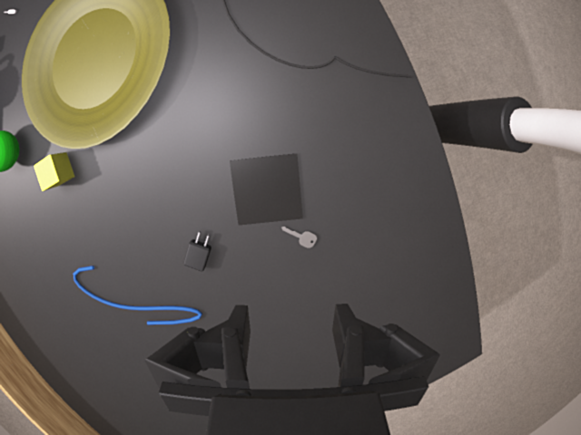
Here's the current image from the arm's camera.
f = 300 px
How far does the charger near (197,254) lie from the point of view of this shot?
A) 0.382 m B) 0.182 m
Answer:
A
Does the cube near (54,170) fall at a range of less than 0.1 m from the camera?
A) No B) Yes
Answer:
A
